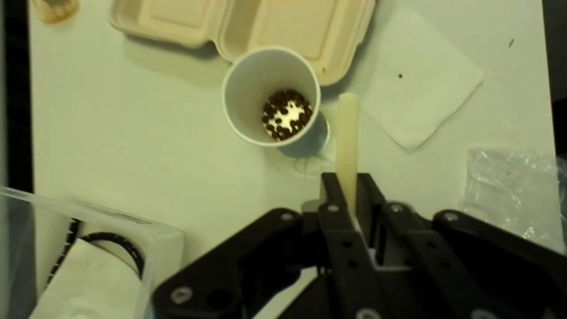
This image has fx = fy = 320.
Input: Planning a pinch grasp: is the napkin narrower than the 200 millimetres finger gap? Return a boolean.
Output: true
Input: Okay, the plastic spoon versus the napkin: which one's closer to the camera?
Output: the plastic spoon
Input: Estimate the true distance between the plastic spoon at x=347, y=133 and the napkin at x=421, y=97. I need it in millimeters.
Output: 249 millimetres
